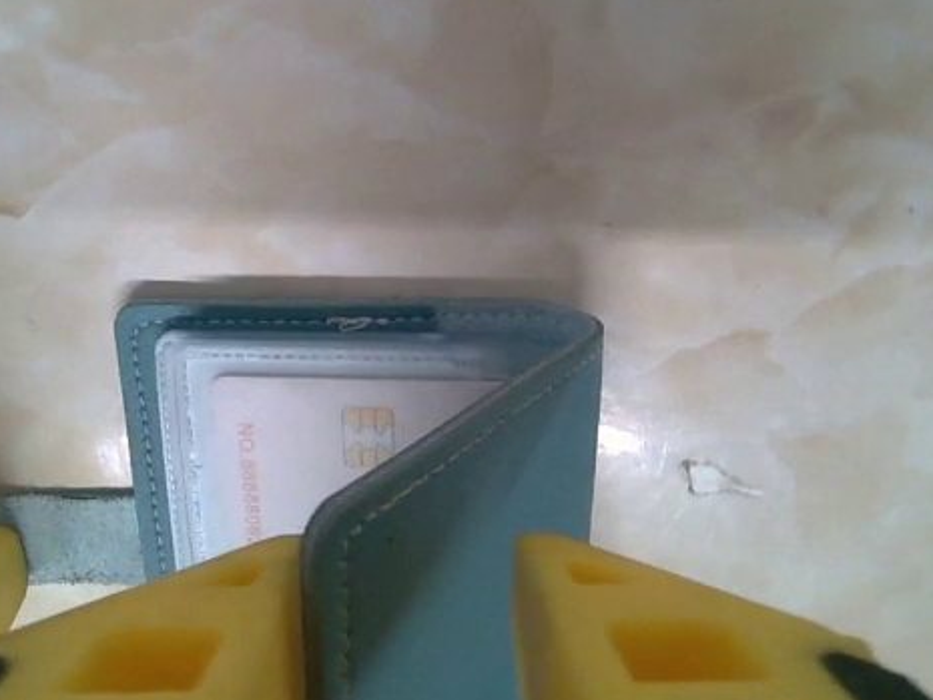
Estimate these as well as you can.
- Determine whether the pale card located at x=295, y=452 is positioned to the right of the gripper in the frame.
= no
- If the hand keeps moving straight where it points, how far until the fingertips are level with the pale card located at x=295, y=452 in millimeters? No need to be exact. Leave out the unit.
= 45
